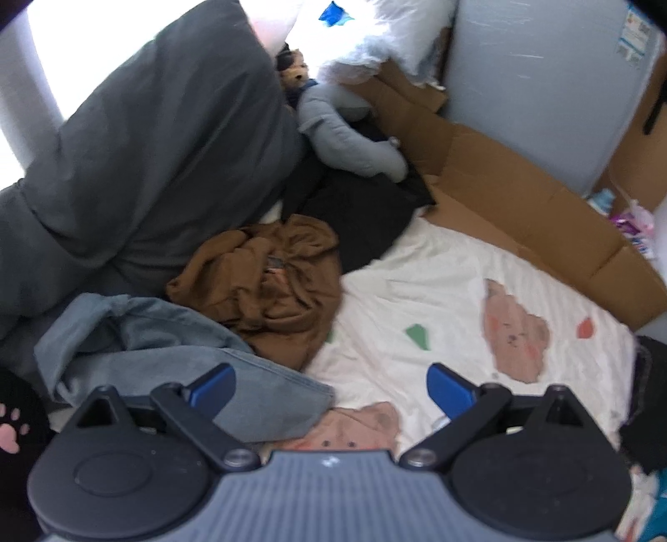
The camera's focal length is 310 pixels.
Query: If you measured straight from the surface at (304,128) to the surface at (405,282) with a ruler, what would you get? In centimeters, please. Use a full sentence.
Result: Measured in 3D, the distance from the surface at (304,128) to the surface at (405,282) is 37.2 cm.
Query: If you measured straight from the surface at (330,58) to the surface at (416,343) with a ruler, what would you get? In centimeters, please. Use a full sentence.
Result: Measured in 3D, the distance from the surface at (330,58) to the surface at (416,343) is 66.0 cm.
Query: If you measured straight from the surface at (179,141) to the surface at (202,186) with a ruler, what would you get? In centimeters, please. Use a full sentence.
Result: Measured in 3D, the distance from the surface at (179,141) to the surface at (202,186) is 10.1 cm.
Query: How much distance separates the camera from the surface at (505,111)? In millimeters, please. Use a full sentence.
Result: The estimated depth of the surface at (505,111) from the camera is 542 mm.
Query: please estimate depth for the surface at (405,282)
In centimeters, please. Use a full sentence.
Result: The distance from the camera to the surface at (405,282) is 62.0 cm.
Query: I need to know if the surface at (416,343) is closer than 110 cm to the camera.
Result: Yes
